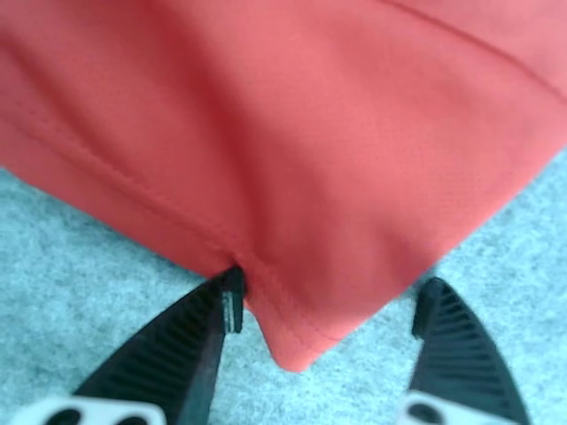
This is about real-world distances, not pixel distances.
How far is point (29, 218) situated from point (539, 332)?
0.506 feet

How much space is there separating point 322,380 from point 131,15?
116 millimetres

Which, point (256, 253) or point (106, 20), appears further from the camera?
point (256, 253)

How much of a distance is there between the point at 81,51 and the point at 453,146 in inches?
3.62

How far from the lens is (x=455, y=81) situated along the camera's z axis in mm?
95

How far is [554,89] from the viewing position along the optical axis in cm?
9.6

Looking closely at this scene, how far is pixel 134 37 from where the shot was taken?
9.5cm

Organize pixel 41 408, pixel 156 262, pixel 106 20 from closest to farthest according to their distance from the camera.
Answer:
pixel 41 408 < pixel 106 20 < pixel 156 262

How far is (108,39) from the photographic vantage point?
96 millimetres

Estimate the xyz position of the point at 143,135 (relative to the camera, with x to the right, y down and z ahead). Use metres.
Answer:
(-0.035, -0.019, 0.104)

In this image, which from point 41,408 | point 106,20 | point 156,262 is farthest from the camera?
point 156,262

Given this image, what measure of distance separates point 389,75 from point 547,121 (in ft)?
0.13

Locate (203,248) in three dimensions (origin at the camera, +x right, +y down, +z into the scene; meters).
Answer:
(-0.022, 0.012, 0.115)

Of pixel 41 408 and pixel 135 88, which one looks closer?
pixel 41 408

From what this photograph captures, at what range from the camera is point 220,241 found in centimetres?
11.6

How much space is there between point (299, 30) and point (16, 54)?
6.8 centimetres

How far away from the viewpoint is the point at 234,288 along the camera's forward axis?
108 millimetres

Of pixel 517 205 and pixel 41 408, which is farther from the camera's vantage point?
pixel 517 205

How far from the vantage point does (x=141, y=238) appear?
114 millimetres

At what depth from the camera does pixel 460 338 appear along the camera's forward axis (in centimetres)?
9.1

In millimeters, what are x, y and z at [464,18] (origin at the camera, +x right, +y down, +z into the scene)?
(42, -43, 92)

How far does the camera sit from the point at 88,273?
119 millimetres

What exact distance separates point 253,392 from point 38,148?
0.10 metres
